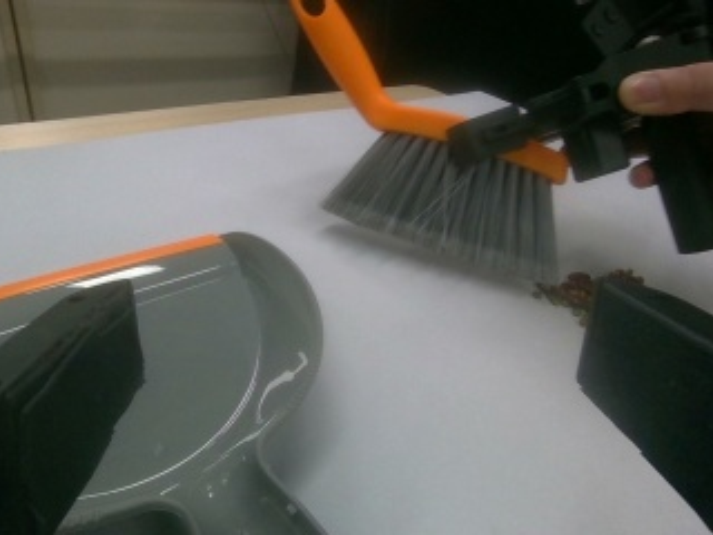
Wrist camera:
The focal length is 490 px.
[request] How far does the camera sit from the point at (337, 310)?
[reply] approx. 251mm
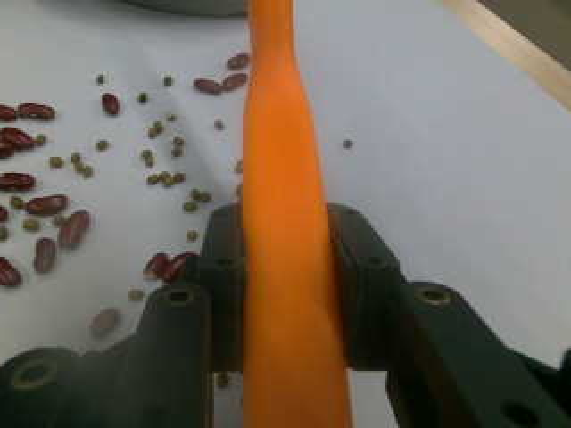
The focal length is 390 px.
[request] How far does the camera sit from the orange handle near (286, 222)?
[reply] approx. 87mm
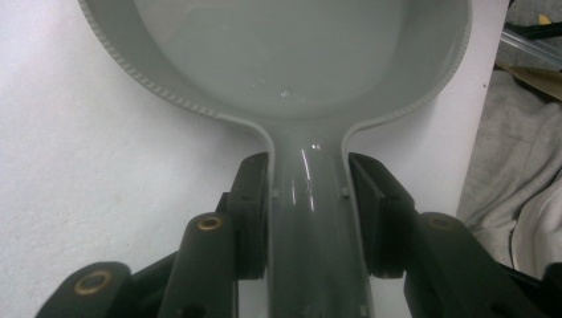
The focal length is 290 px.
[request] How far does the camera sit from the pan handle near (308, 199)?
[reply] approx. 86mm
